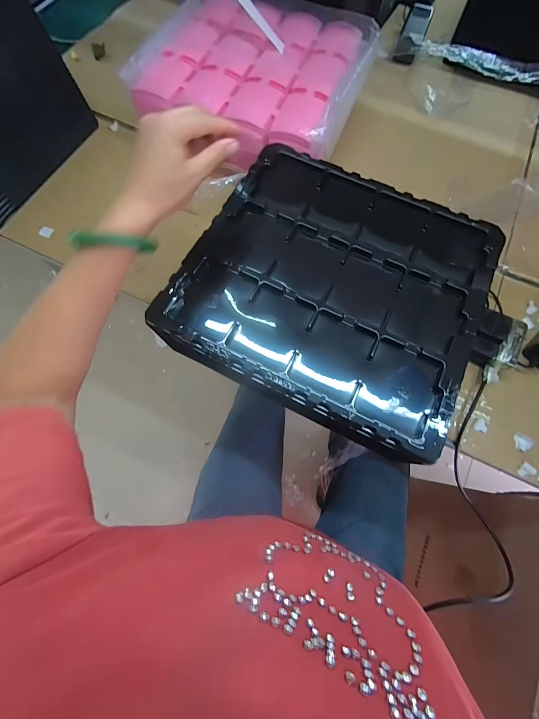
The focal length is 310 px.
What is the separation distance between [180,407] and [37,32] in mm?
1062

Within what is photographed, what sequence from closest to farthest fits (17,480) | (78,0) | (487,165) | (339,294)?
(17,480) → (339,294) → (487,165) → (78,0)

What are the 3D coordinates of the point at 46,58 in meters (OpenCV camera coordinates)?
(-0.353, -0.481, 0.478)

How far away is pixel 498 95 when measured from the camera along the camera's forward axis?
23.58 inches

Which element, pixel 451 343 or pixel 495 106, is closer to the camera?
pixel 451 343

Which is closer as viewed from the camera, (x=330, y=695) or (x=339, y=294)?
(x=330, y=695)

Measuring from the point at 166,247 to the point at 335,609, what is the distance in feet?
1.778

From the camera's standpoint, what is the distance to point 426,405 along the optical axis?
13.46 inches

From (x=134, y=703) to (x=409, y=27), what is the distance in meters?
1.051

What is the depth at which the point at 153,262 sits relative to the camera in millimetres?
540

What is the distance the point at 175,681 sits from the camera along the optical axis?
181 mm

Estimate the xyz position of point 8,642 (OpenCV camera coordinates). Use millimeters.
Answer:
(-122, 132, 161)

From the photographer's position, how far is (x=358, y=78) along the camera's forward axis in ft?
1.537

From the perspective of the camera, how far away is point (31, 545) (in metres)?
0.202

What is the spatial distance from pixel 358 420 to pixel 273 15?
0.719 m

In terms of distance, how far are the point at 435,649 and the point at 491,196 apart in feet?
2.106

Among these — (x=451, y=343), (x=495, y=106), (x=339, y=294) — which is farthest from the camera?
(x=495, y=106)

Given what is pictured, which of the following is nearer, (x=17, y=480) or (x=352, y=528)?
(x=17, y=480)

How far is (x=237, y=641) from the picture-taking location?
210mm

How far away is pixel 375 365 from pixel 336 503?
360 mm

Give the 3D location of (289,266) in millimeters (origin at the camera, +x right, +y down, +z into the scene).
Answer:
(30, -131, 417)

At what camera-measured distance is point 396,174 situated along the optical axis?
1.698 ft

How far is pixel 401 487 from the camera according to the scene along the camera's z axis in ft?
1.940
